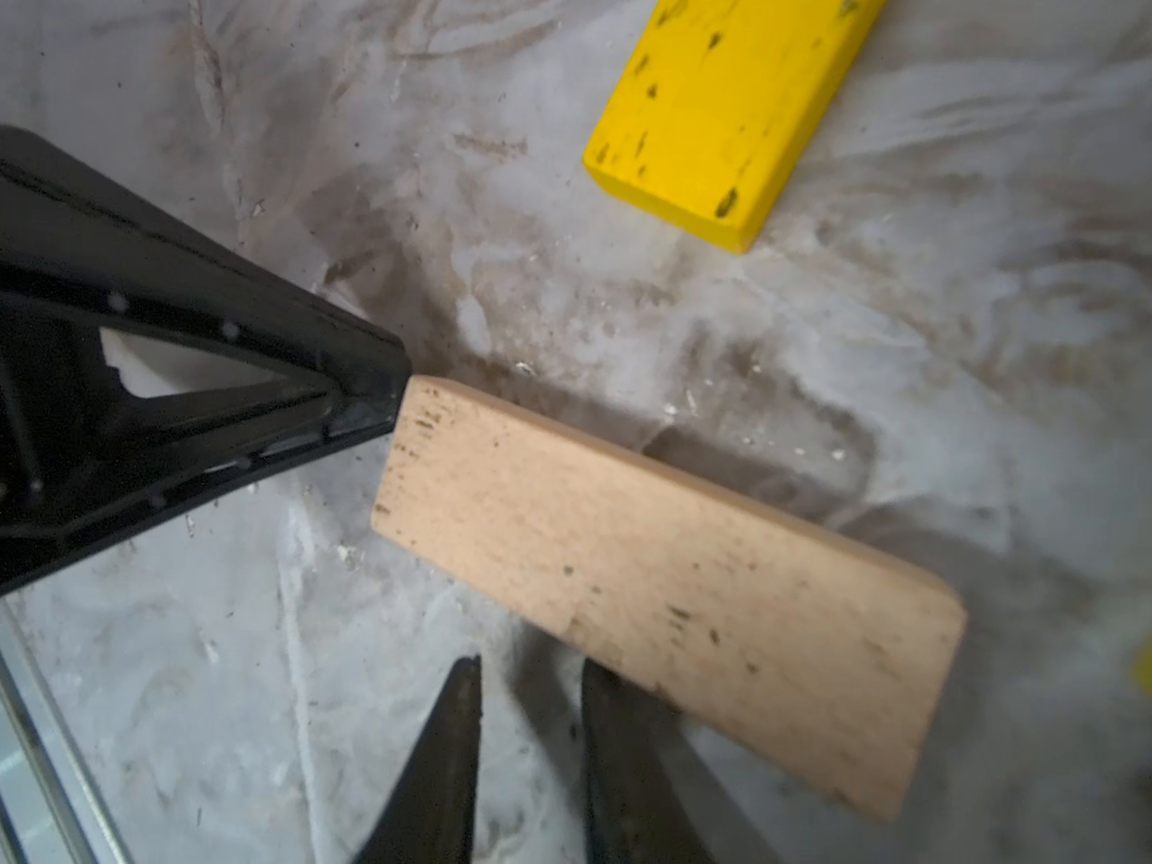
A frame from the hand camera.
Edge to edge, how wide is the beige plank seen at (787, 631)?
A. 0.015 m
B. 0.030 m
B
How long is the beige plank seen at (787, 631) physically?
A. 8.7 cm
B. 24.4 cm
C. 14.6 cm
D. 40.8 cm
A
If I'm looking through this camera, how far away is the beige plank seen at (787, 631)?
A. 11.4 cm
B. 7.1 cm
B
